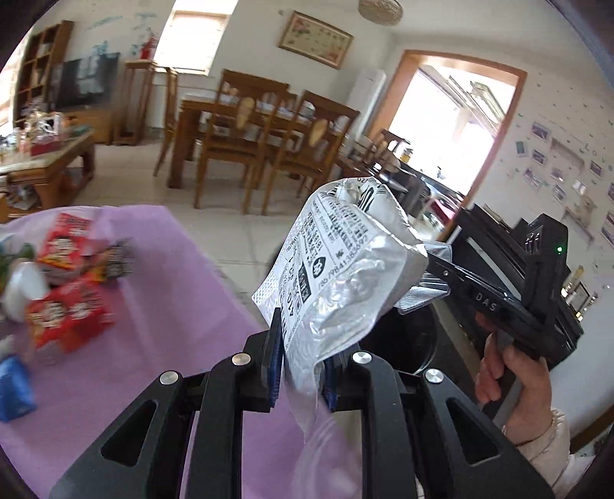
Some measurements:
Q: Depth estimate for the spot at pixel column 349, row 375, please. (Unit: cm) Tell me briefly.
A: Maybe 7 cm.
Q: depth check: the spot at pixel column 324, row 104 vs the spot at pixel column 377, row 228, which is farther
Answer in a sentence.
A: The spot at pixel column 324, row 104 lies farther out.
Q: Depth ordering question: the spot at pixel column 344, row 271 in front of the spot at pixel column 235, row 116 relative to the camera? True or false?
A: true
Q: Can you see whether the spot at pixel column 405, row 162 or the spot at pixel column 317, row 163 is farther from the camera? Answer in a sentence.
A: That would be the spot at pixel column 405, row 162.
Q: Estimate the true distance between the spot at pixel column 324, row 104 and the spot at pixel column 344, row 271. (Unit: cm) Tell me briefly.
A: About 161 cm, straight-line.
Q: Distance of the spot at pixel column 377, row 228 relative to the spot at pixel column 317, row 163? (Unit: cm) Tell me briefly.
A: Somewhere around 188 cm.
